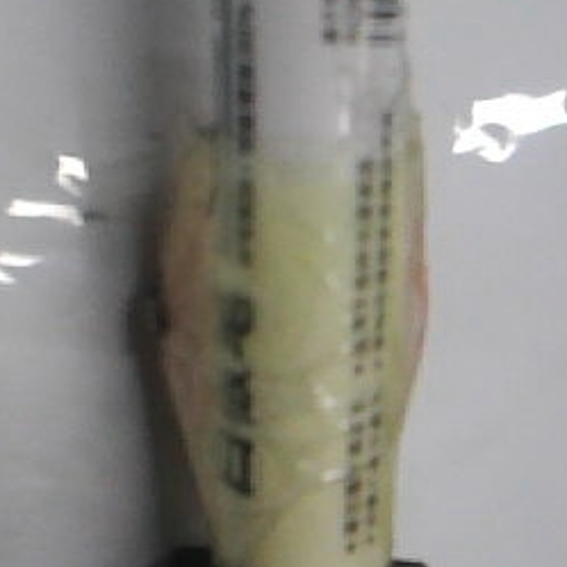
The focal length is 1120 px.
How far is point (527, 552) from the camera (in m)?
0.143
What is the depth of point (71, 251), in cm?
10.8
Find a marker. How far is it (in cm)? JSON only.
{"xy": [292, 242], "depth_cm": 9.1}
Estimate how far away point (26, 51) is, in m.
0.101
